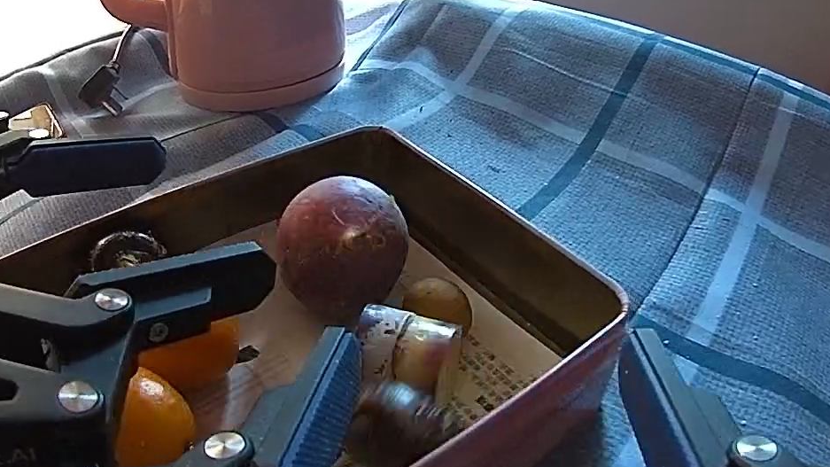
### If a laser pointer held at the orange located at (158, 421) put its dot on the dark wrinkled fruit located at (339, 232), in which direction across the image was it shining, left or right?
Right.

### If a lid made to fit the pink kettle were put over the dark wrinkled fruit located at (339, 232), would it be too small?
No.

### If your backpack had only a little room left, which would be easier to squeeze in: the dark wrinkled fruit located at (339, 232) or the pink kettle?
The dark wrinkled fruit.

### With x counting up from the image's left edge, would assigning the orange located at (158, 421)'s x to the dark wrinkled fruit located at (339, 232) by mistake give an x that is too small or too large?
Too small.

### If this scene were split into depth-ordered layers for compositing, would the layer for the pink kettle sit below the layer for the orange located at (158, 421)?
Yes.

